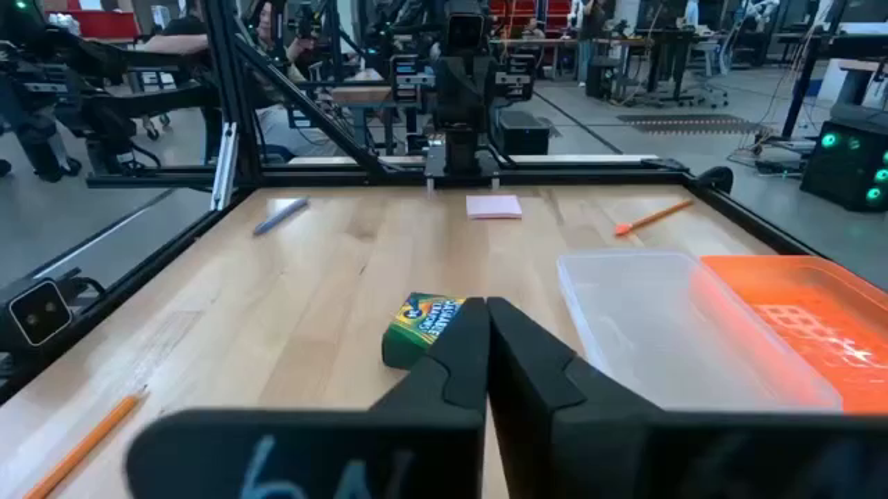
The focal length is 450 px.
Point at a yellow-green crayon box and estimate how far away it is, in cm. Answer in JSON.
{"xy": [426, 312], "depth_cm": 37.3}
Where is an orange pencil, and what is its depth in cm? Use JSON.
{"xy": [128, 404], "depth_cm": 32.0}
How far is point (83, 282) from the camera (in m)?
0.434
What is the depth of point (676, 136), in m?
3.696
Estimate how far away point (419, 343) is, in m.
0.344
